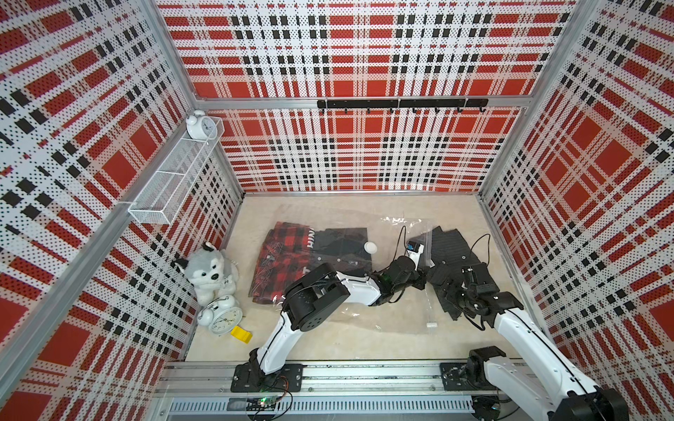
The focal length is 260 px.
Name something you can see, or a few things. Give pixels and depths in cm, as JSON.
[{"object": "white alarm clock on shelf", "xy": [199, 126], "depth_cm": 81.0}, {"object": "white wire mesh shelf", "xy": [158, 202], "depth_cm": 69.3}, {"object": "green circuit board", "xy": [268, 401], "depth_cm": 70.6}, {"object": "yellow small block", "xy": [245, 336], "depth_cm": 80.8}, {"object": "grey white husky plush", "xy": [212, 275], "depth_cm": 78.4}]
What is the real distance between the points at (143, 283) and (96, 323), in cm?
14.2
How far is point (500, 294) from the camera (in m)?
0.60
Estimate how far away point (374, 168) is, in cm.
120.6
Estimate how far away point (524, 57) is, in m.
0.82
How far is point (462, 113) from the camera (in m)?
0.98
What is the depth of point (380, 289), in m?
0.70
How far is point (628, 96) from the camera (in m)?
0.62
